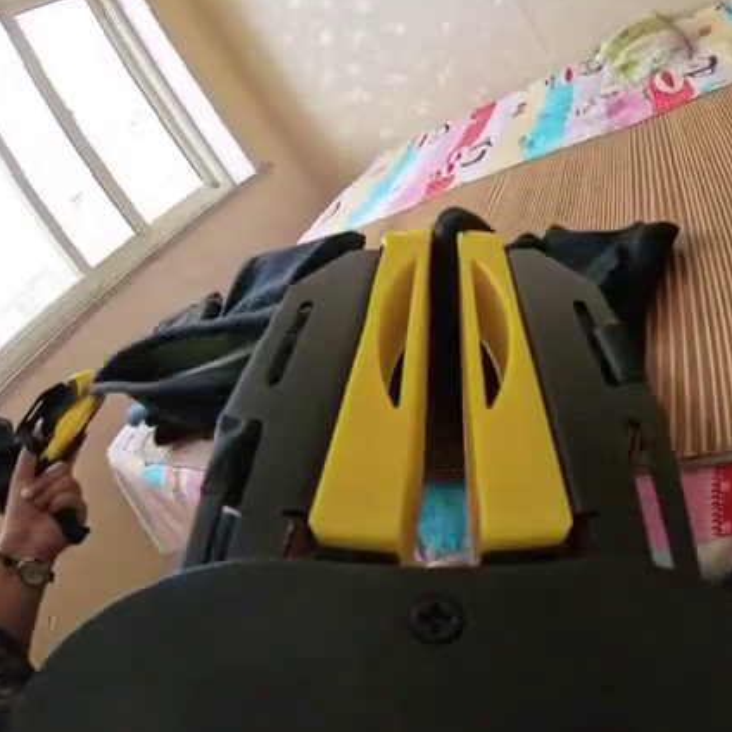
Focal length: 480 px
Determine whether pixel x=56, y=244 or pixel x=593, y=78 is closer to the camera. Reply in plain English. Pixel x=593, y=78 is closer to the camera.
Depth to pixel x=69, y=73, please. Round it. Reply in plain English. Around 1.6 m.
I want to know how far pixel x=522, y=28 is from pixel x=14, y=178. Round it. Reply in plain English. Straight line: 1.9 m.
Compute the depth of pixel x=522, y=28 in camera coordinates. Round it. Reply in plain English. Pixel x=522, y=28 sits about 1.3 m away.
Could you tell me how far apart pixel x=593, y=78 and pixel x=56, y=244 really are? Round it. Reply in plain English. It comes to 1.9 m.
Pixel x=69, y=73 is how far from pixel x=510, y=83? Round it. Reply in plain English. I'd say 1.8 m.
